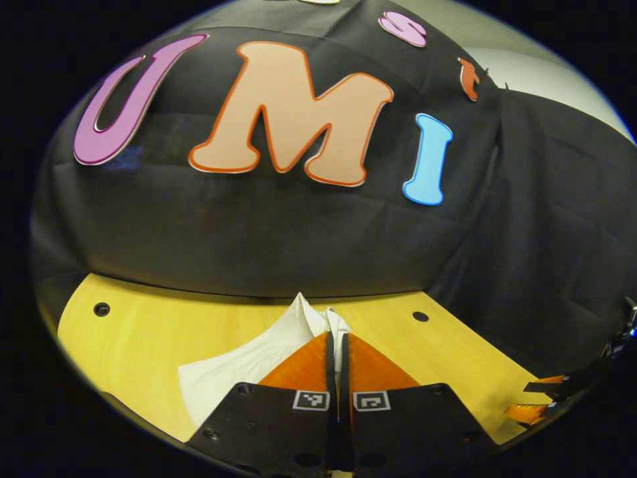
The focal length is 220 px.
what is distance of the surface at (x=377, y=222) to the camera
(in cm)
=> about 45 centimetres
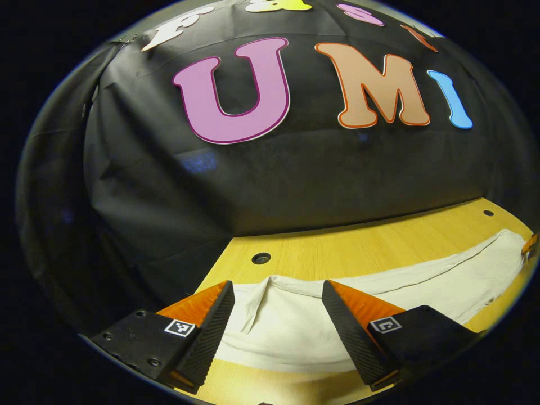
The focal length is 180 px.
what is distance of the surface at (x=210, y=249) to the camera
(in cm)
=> about 57 centimetres
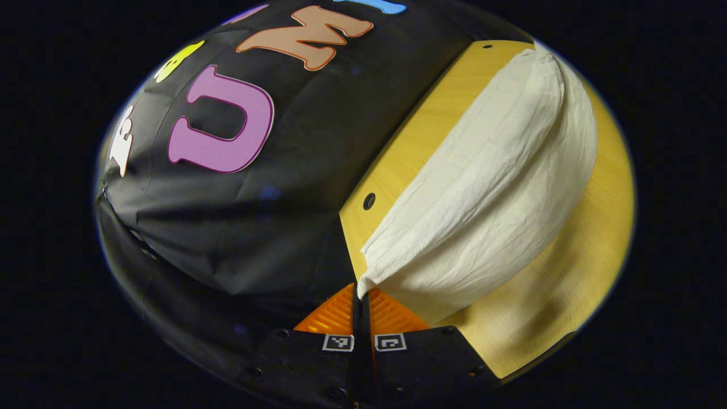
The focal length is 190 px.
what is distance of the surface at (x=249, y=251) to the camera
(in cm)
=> about 54 centimetres
